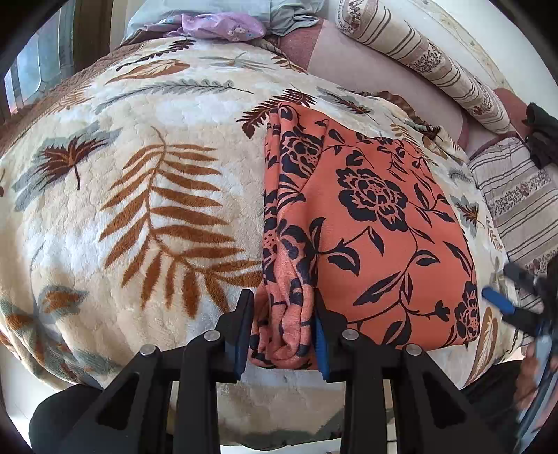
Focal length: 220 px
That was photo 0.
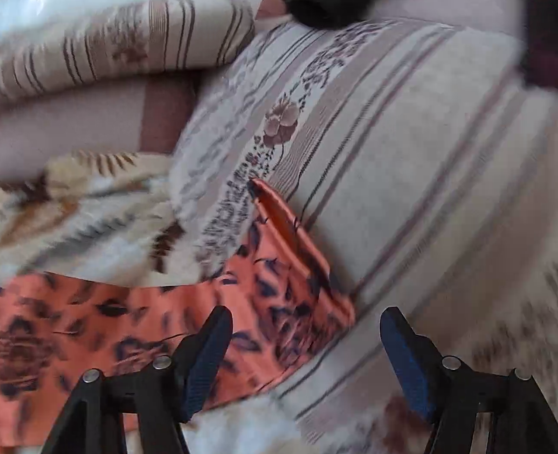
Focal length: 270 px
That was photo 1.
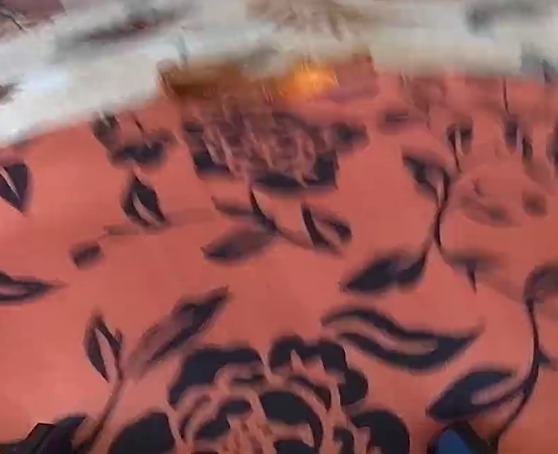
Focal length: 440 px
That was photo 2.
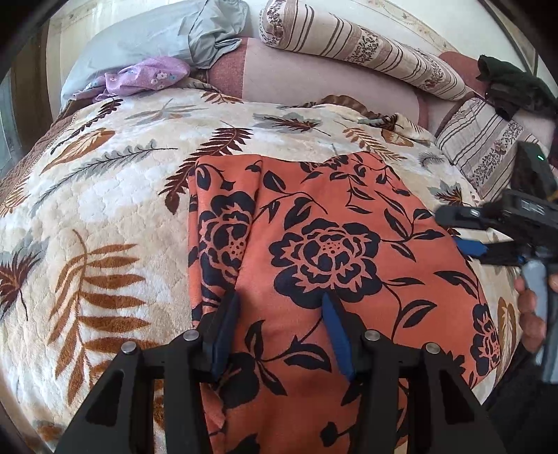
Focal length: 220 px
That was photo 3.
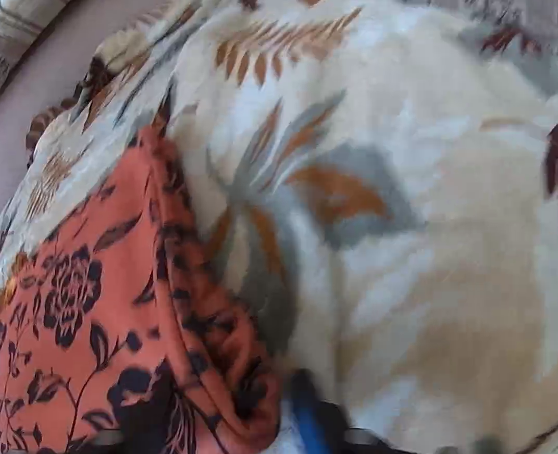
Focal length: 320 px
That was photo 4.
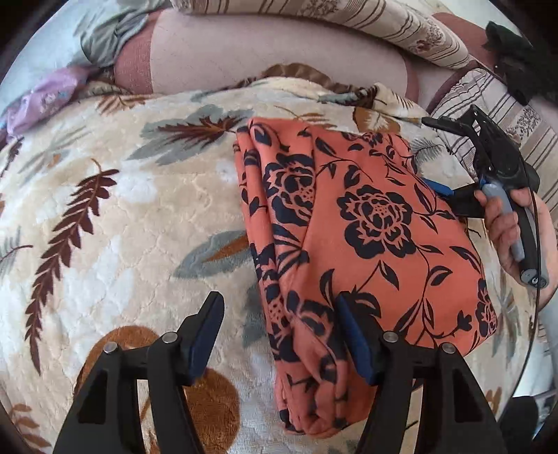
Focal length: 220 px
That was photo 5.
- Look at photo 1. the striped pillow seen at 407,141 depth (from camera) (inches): 5.5
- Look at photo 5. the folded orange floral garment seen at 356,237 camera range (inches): 5.3
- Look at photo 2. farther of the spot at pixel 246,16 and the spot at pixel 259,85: spot at pixel 246,16
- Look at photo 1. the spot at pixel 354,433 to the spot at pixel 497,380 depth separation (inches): 4.1
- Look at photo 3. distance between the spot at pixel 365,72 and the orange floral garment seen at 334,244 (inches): 25.4
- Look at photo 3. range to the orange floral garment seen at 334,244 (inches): 5.5
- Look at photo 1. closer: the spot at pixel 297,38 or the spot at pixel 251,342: spot at pixel 251,342
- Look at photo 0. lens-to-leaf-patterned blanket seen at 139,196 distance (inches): 5.4
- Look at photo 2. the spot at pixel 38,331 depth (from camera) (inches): 4.6
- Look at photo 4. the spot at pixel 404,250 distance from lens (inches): 5.3
